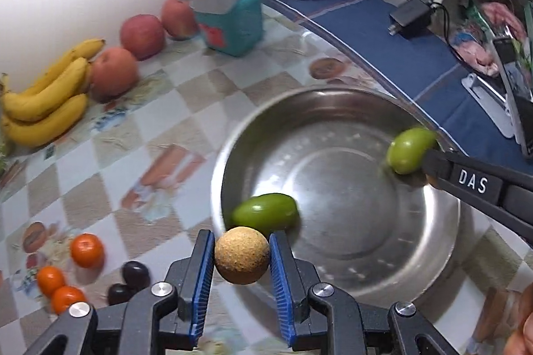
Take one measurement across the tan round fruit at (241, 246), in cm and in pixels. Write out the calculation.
Physical size ≈ 2.5 cm
Endpoints: (241, 226), (241, 284)
Size in the image = 284 - 226 = 58 px
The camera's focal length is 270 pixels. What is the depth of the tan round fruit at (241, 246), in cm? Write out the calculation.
Depth = focal length * physical size / size in the image = 270 * 2.5 / 58 = 11.6 cm
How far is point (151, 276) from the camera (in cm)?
23.6
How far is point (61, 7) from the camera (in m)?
0.33
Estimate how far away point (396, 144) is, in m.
0.23
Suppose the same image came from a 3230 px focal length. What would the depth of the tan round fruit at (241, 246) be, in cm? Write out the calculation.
Depth = focal length * physical size / size in the image = 3230 * 2.5 / 58 = 139.2 cm
